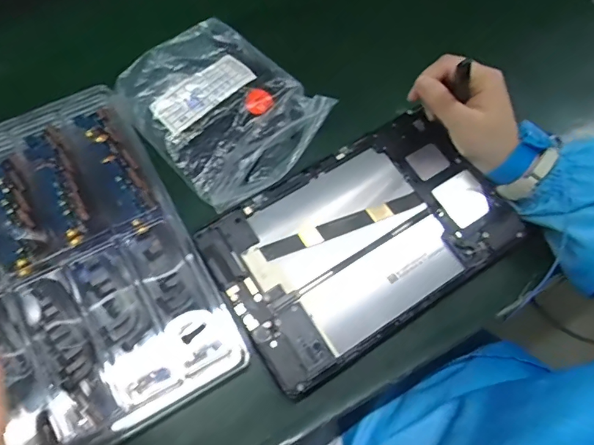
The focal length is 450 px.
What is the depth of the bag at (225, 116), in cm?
41.6
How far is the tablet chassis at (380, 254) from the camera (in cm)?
36.7
